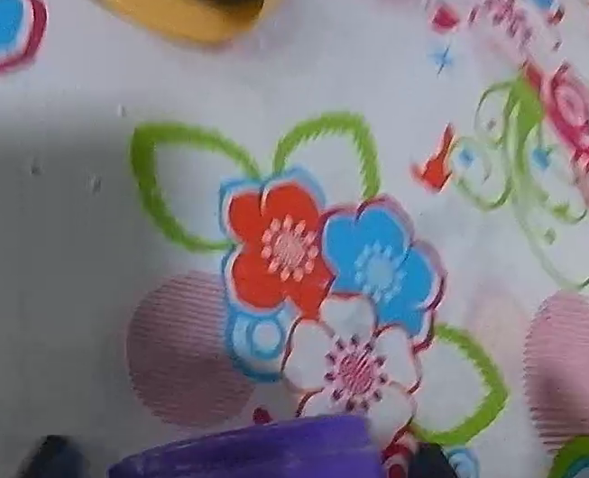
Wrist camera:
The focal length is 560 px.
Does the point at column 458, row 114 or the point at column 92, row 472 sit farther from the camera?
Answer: The point at column 458, row 114
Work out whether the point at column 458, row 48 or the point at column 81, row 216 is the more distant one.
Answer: The point at column 458, row 48
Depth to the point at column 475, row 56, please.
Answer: 21.6 cm
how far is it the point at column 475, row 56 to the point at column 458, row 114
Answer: 3.9 cm
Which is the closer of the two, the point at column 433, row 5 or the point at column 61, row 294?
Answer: The point at column 61, row 294
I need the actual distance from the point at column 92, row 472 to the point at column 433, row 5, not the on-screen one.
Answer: 21.4 cm
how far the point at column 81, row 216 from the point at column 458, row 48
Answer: 16.3 cm
